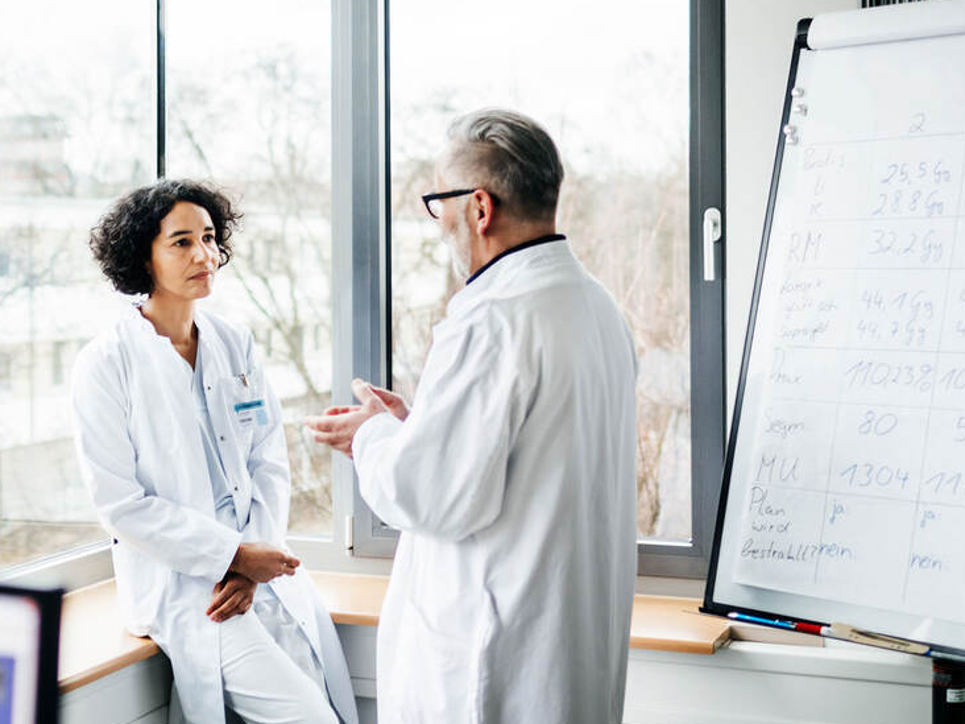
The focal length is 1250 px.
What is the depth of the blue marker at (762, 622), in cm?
213.7
